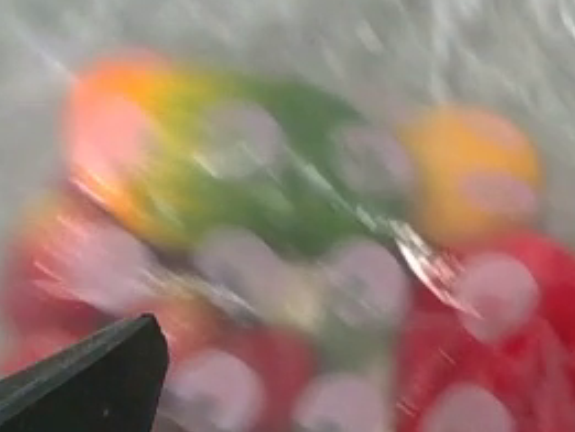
### How far is pixel [278, 340] from where the picture was taken?
10.3 inches.

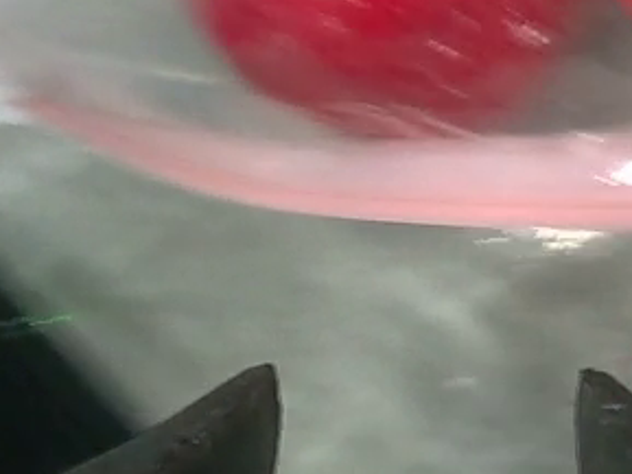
### How far is pixel [42, 265] from where the picture was taken?
10.5 inches.

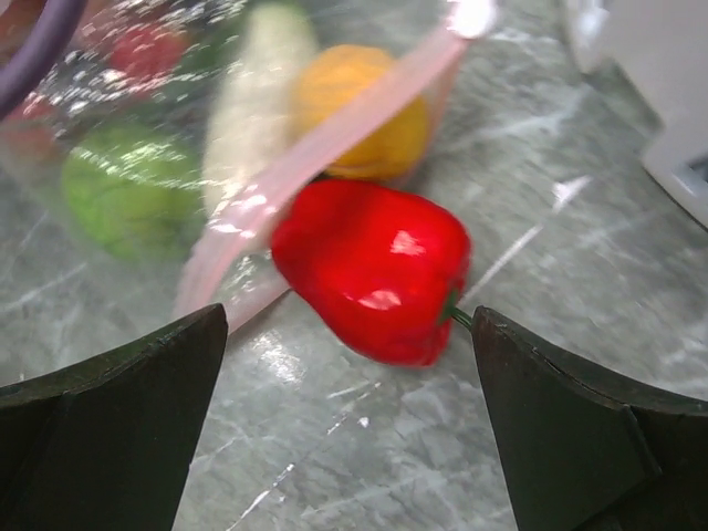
### How far is pixel [345, 62] from where the picture was taken?
7.3 inches.

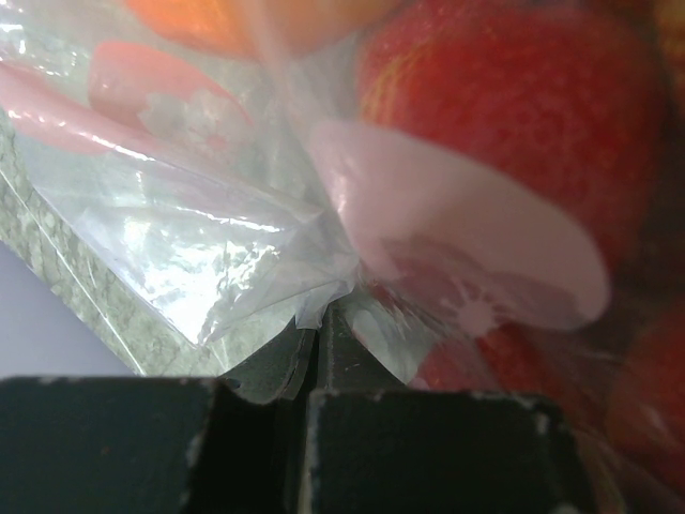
### How far is pixel [474, 306] from where the picture was taken?
3.7 inches.

